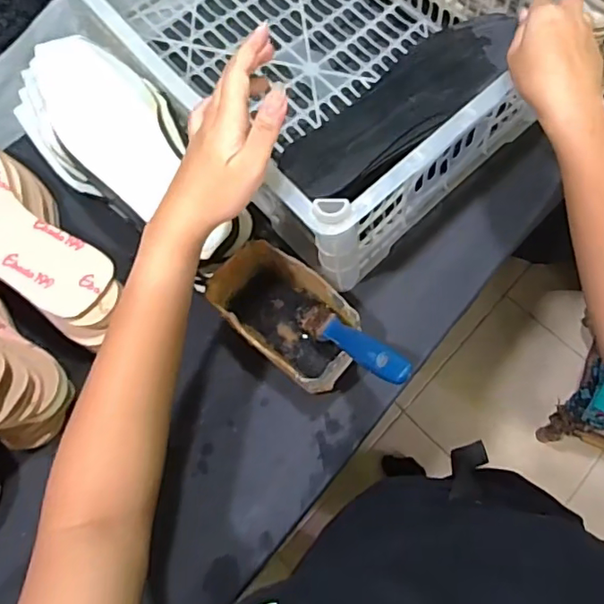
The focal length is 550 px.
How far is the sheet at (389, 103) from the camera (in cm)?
46.9
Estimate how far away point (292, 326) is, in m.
0.439
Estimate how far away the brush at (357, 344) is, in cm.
41.7
